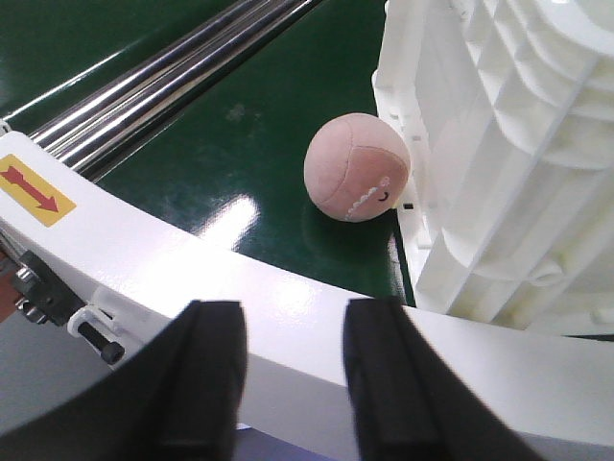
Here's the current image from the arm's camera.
**Question:** What's the dull reddish ball at pixel [357, 168]'s width? (Unit: millimeters)
**Answer:** 76 mm.

